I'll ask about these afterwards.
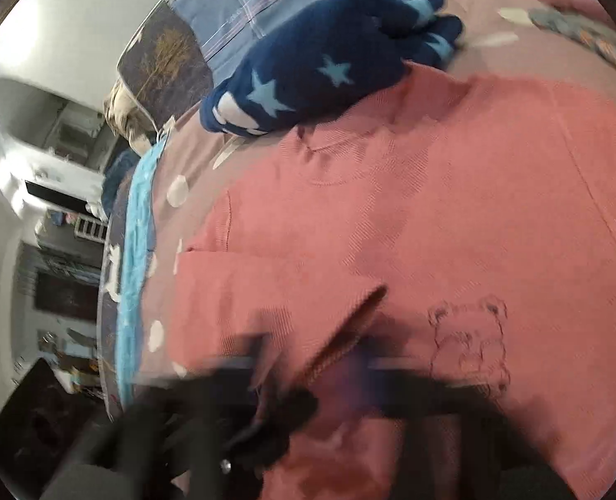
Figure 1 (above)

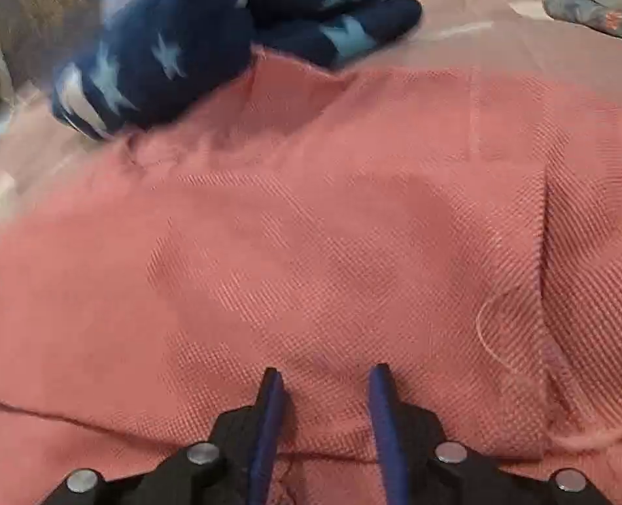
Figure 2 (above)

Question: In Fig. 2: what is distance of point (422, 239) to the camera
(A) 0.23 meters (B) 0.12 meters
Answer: B

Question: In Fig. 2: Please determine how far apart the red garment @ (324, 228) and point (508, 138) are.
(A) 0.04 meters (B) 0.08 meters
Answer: B

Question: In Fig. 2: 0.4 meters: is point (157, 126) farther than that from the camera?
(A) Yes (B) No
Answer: B

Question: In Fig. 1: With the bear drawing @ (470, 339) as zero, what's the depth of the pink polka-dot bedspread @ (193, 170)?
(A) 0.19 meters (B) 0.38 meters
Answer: B

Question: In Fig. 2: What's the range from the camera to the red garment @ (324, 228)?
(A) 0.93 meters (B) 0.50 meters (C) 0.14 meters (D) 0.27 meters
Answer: C

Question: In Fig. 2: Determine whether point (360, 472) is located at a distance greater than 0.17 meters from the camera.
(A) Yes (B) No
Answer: B

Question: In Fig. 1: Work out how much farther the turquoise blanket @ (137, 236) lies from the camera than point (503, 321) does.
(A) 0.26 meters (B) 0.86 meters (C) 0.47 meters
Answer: C

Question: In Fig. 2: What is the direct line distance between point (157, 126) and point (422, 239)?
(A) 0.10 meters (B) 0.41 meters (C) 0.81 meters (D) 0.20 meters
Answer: D

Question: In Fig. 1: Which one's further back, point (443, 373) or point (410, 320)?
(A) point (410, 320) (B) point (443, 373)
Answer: A

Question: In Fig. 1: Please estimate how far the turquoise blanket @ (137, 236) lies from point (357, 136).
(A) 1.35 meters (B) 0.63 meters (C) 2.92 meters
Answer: B

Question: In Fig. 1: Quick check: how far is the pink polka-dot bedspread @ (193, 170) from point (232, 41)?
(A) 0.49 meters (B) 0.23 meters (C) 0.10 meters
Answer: A

